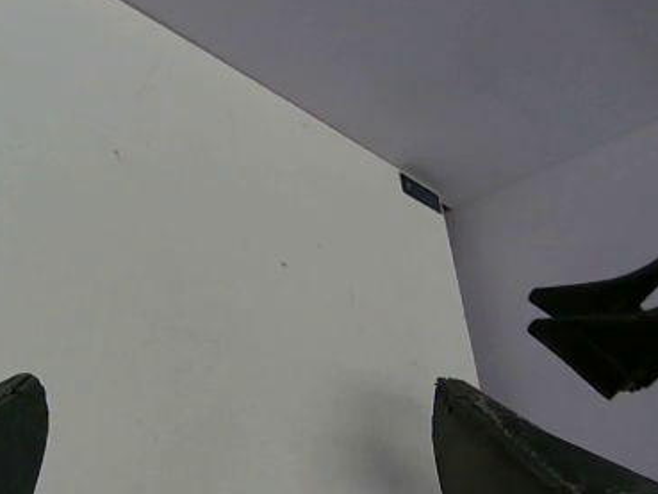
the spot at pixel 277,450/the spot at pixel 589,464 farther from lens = the spot at pixel 277,450
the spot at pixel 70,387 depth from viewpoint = 45.8 cm
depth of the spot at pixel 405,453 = 75.6 cm
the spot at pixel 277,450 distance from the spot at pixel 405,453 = 20.9 cm
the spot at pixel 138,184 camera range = 58.3 cm
